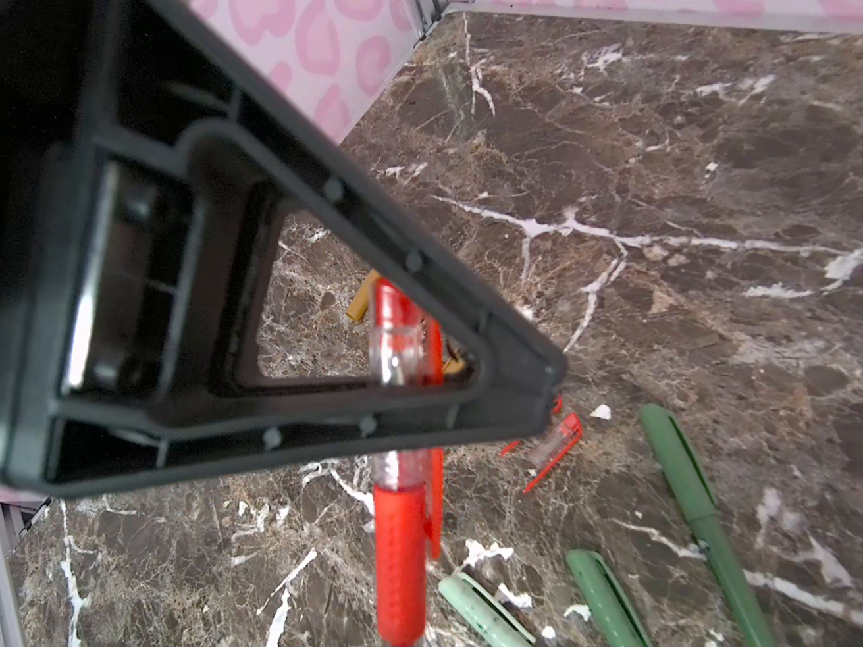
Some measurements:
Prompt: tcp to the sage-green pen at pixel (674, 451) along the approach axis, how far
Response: About 12.5 cm

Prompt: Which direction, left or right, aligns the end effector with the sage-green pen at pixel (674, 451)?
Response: Right

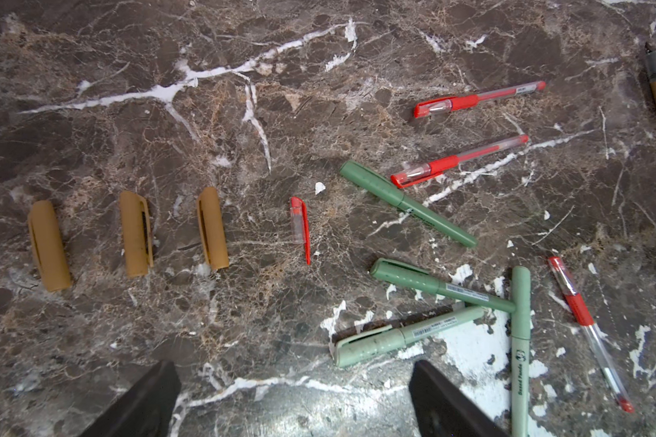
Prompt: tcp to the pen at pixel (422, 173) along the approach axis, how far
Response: About 16.7 cm

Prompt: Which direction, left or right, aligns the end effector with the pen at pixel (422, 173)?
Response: Right

